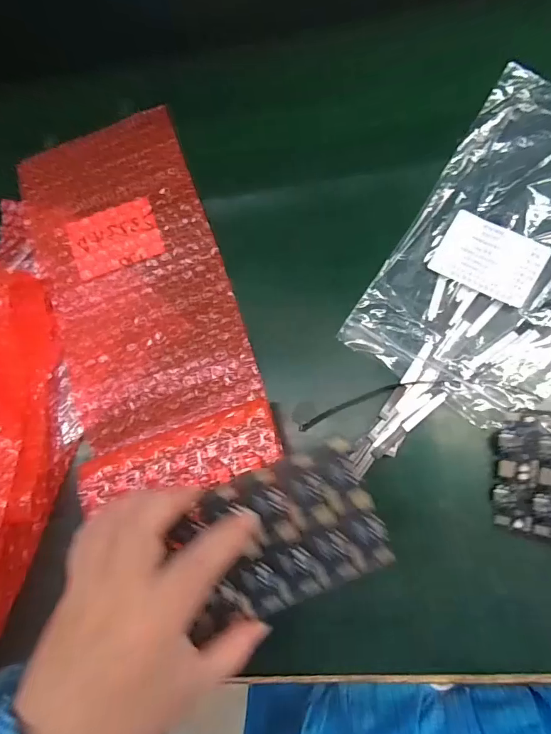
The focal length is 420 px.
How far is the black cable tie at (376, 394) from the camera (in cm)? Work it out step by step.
Opposite edges: (299, 426), (443, 381)
Real size: about 10.5 cm
Size in the image = sqrt((443 - 299)^2 + (426 - 381)^2) = 151 px
Depth = focal length * real size / size in the image = 420 * 10.5 / 151 = 29.2 cm
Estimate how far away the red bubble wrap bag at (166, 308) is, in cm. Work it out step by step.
Opposite edges: (96, 131), (193, 484)
Real size: about 28.9 cm
Size in the image = sqrt((193 - 96)^2 + (484 - 131)^2) = 366 px
Depth = focal length * real size / size in the image = 420 * 28.9 / 366 = 33.2 cm
